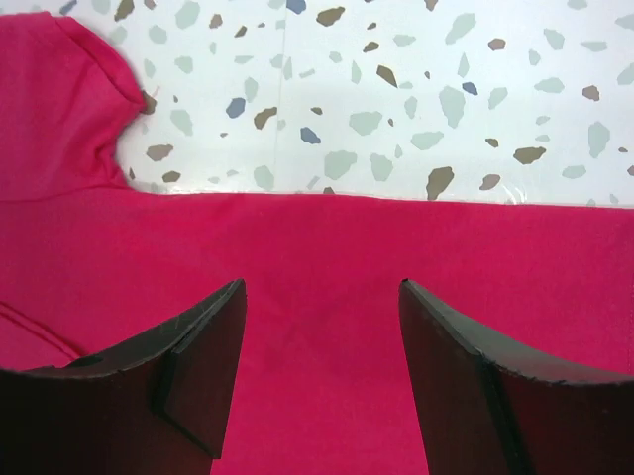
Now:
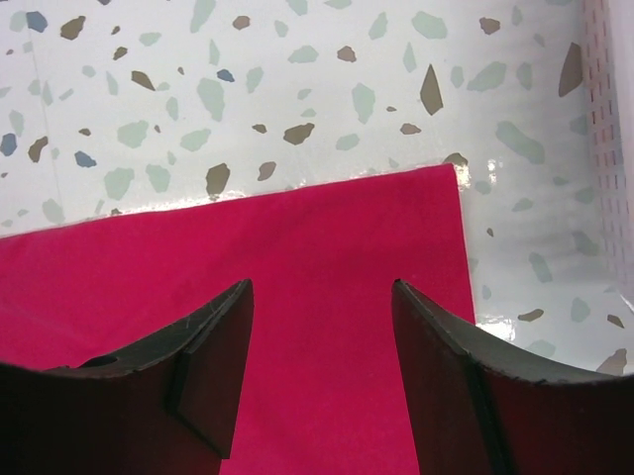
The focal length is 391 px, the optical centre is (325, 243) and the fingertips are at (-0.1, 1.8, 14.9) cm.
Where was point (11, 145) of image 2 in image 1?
[238, 109]
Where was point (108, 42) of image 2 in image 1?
[362, 35]
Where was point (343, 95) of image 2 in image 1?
[579, 128]
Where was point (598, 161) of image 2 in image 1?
out of view
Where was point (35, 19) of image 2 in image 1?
[295, 1]
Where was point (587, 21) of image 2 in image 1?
out of view
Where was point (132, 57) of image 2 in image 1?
[382, 53]
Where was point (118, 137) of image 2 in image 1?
[349, 121]
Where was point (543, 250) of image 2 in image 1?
out of view
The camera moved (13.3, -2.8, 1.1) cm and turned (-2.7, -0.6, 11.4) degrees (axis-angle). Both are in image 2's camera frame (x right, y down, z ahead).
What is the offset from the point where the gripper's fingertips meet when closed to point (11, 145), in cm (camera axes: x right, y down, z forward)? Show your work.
Match in image 1: (238, 109)
Lens distortion: small
With the camera's turn undone = (238, 109) rotated by (2.7, 0.6, -11.4) degrees = (214, 108)
Disparity in x = 214 − 11 = 203 px
Pixels from centre = 214 − 325 = -111 px
Depth = (focal length × move right − pixels from centre × move ahead) ÷ disparity = (391 × 13.3 − (-111) × 1.1) ÷ 203 = (5200.3 − (-122.1)) ÷ 203 = 5322.4 ÷ 203 = 26.2 cm
Right of the camera ≈ -21.3 cm
Down from the camera ≈ -6.7 cm
From the fingertips = (right, down, depth) − fingertips = (-21.3, -6.7, 26.2) − (-0.1, 1.8, 14.9) = (-21.2, -8.5, 11.3) cm
Between the fingers? no
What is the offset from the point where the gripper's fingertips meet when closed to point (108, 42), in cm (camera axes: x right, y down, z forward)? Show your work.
Match in image 1: (362, 35)
Lens distortion: small
With the camera's turn undone = (362, 35) rotated by (2.7, 0.6, -11.4) degrees = (322, 7)
Disparity in x = 322 − 108 = 214 px
Pixels from centre = 322 − 325 = -3 px
Depth = (focal length × move right − pixels from centre × move ahead) ÷ disparity = (391 × 13.3 − (-3) × 1.1) ÷ 214 = (5200.3 − (-3.3)) ÷ 214 = 5203.6 ÷ 214 = 24.3 cm
Right of the camera ≈ -13.7 cm
Down from the camera ≈ -12.7 cm
From the fingertips = (right, down, depth) − fingertips = (-13.7, -12.7, 24.3) − (-0.1, 1.8, 14.9) = (-13.6, -14.5, 9.4) cm
Between the fingers? no
